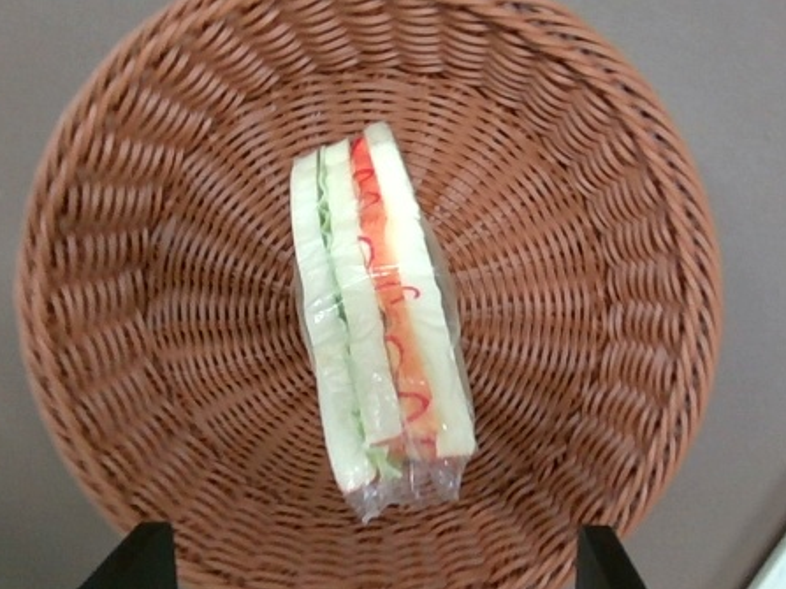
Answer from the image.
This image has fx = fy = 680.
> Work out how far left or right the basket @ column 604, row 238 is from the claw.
right: 9.3 cm
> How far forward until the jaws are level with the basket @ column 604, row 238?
16.6 cm
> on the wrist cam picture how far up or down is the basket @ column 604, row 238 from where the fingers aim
up: 6.2 cm
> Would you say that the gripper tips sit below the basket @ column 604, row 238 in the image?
yes
